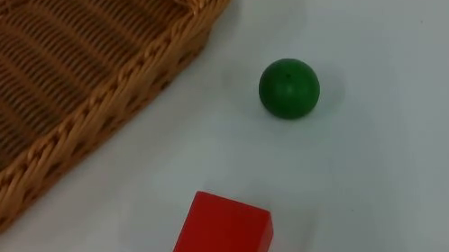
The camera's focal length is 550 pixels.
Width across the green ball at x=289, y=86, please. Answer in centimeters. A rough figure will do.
From the image, the width of the green ball at x=289, y=86 is estimated at 4 centimeters.

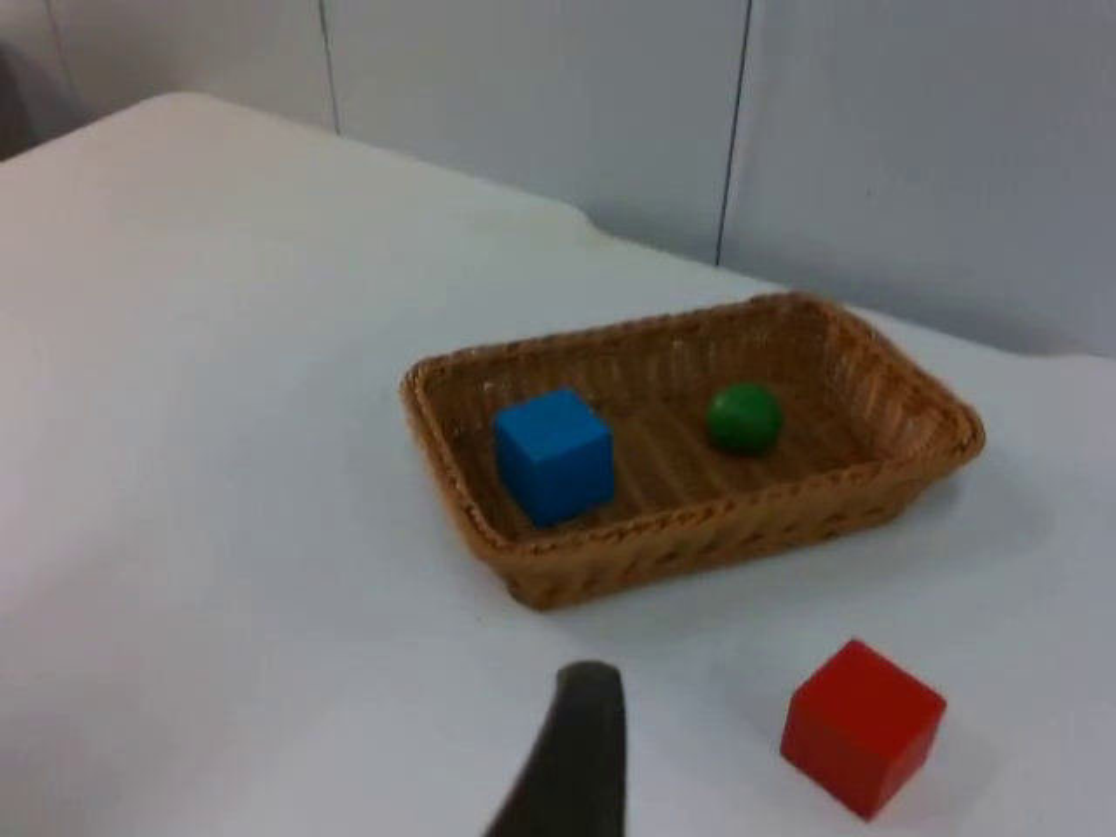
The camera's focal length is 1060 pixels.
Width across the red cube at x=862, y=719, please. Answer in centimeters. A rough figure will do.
From the image, the width of the red cube at x=862, y=719 is estimated at 6 centimeters.

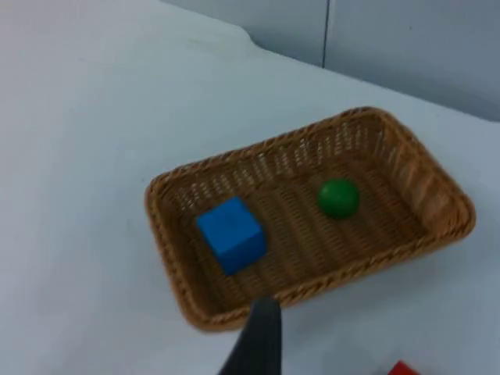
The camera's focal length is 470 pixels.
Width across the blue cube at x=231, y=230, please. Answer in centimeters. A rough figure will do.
From the image, the width of the blue cube at x=231, y=230 is estimated at 5 centimeters.

